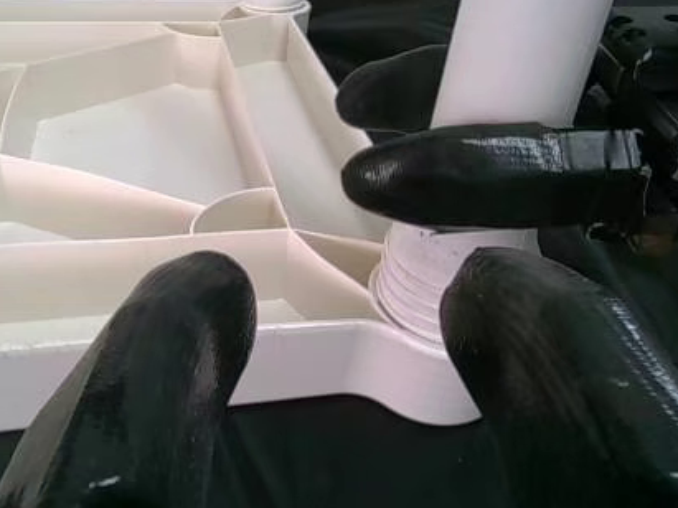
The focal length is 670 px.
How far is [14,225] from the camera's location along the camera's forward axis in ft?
0.803

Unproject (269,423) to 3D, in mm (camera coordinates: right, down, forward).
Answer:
(-21, 51, 208)

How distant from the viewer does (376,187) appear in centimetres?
16.1

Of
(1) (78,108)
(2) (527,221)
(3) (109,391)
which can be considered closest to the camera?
(3) (109,391)

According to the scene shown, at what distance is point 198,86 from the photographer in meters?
0.372

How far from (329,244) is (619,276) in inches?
5.03

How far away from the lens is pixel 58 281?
20.6 cm

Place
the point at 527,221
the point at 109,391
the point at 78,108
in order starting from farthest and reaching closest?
1. the point at 78,108
2. the point at 527,221
3. the point at 109,391

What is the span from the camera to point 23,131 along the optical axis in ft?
0.976

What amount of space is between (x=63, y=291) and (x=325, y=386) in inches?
3.43

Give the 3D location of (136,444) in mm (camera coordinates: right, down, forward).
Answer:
(-18, 17, 60)

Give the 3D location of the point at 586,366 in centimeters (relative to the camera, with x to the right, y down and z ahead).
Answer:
(2.4, 1.1, 6.8)

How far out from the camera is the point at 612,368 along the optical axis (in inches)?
2.63

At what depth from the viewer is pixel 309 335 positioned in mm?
201

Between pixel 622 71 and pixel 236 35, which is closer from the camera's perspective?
pixel 622 71

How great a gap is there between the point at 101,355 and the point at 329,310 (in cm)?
15.4

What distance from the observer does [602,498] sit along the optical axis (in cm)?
6.4

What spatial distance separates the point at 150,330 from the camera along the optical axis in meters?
0.072

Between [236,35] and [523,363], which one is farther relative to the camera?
[236,35]

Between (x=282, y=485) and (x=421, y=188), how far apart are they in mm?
94

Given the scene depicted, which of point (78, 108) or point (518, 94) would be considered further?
point (78, 108)

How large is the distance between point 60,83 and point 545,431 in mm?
314

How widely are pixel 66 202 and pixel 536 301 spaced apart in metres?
0.203
